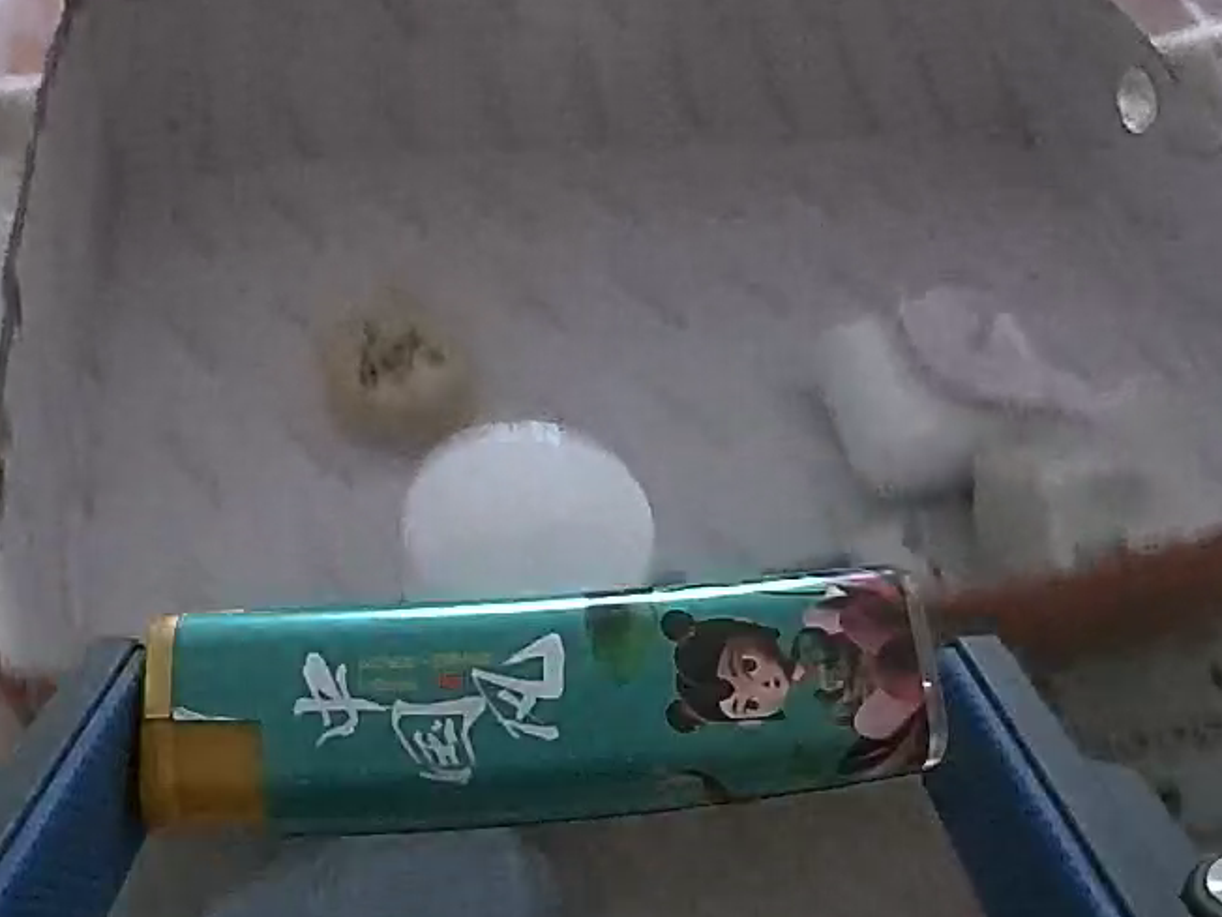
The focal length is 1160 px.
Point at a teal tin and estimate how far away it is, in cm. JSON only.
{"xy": [493, 711], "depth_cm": 10.5}
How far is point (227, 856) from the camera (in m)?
0.179
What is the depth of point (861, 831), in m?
0.195
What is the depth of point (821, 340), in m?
0.250
